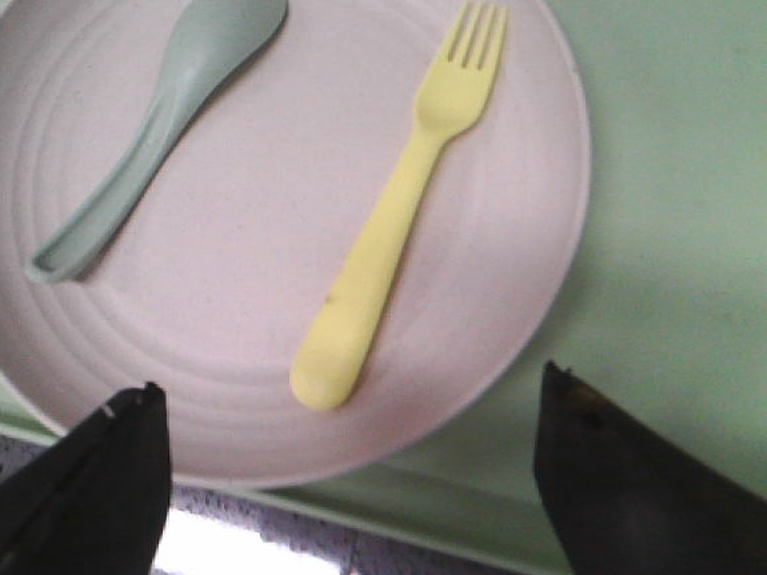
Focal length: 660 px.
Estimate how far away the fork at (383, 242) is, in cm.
24.5
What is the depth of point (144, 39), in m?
0.274
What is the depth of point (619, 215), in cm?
23.7
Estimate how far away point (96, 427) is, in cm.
9.6
